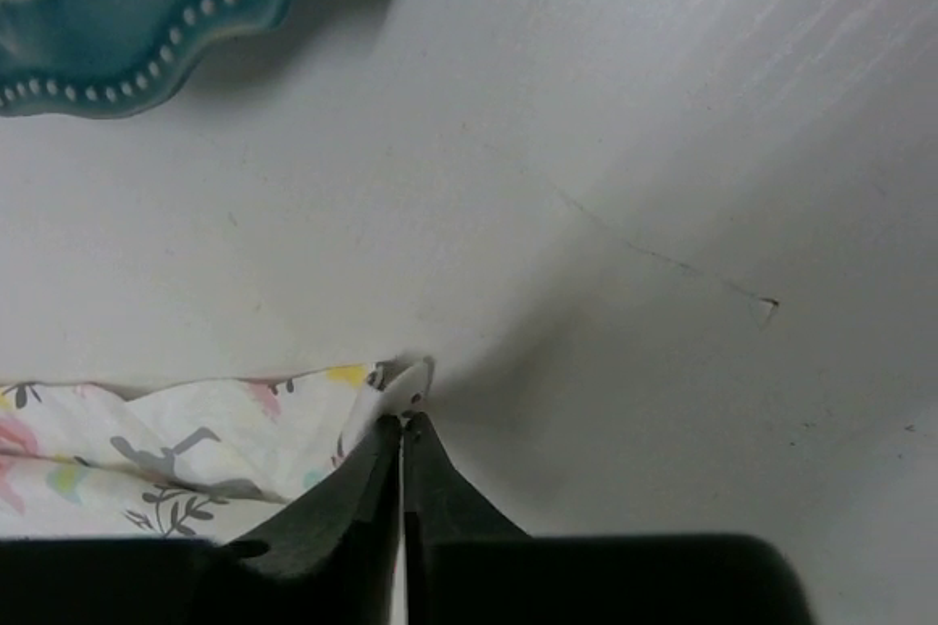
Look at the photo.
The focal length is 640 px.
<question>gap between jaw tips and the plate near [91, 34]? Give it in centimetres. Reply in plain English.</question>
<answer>The gap between the jaw tips and the plate is about 10.1 cm.</answer>
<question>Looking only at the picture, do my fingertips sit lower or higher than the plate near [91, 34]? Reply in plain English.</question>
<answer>In the picture, the fingertips appear lower than the plate near [91, 34].</answer>
